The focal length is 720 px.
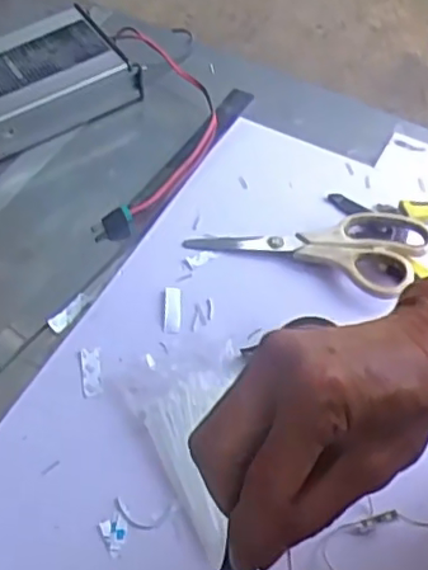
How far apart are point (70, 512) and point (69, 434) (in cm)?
5.4

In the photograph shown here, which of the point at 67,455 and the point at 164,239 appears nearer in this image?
the point at 67,455

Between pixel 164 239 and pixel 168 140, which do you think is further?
pixel 168 140

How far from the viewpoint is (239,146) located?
2.118 feet

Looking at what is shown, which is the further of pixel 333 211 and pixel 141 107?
pixel 141 107

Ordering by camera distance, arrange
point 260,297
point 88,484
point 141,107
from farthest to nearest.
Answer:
1. point 141,107
2. point 260,297
3. point 88,484

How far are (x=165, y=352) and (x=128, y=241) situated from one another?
0.378 ft

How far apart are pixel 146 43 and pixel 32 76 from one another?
0.121 meters

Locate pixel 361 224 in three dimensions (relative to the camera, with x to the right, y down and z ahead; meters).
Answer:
(0.119, -0.049, 0.582)

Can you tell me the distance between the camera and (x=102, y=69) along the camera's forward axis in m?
0.667

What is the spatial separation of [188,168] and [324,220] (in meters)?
0.129

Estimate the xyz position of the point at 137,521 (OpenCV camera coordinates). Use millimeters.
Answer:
(-49, 152, 461)

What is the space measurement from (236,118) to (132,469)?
0.337 meters

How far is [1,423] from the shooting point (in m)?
0.509

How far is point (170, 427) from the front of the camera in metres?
0.492

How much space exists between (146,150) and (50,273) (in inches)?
6.34

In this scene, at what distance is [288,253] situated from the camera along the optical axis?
0.576 meters

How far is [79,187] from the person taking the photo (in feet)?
2.136

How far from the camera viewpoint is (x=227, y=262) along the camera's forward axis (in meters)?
0.582

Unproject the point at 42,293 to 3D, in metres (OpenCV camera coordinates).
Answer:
(-0.140, 0.007, 0.582)

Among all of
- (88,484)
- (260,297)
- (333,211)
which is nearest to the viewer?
(88,484)

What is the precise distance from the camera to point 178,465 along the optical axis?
479mm

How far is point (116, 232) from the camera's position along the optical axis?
0.600 meters
